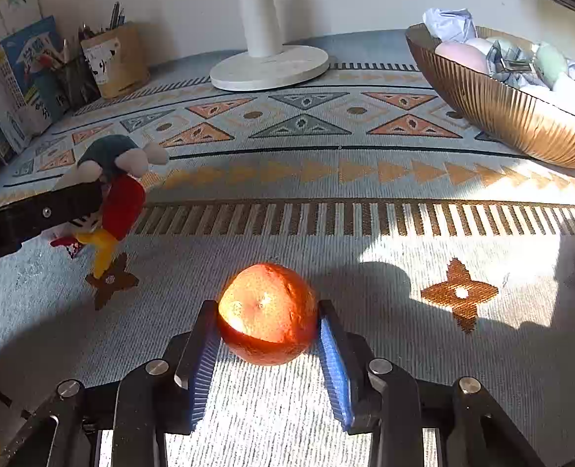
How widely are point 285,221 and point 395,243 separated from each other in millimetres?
65

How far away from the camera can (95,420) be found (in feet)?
0.191

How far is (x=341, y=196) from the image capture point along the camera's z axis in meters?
0.189

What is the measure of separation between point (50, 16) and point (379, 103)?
2.021 ft

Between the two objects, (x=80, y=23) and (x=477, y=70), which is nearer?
(x=477, y=70)

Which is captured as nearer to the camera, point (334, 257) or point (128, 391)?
point (128, 391)

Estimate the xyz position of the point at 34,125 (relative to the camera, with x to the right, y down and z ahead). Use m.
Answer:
(-0.458, -0.199, 0.384)

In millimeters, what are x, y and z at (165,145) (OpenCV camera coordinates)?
(-115, -84, 265)

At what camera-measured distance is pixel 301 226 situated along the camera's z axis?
17.6 centimetres

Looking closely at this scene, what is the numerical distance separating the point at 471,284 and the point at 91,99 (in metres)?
0.615

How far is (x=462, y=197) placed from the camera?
0.582 ft

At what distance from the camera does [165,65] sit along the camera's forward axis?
45.3cm

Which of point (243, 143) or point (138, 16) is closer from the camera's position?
point (243, 143)

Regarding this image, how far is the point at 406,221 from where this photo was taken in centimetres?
17.0

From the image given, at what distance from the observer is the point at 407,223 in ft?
0.552

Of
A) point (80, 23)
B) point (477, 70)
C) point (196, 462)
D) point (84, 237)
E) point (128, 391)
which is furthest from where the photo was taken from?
point (80, 23)

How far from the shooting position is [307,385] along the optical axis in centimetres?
11.7

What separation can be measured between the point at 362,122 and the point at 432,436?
0.776 feet

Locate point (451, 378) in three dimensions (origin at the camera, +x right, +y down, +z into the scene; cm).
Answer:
(7.3, 6.3, 10.8)

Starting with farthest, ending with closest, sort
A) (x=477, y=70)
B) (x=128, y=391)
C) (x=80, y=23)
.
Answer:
(x=80, y=23) > (x=477, y=70) > (x=128, y=391)

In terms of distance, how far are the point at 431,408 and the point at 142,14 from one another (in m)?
0.597

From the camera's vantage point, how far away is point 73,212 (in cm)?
12.8

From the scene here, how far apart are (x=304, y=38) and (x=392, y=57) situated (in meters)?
0.141
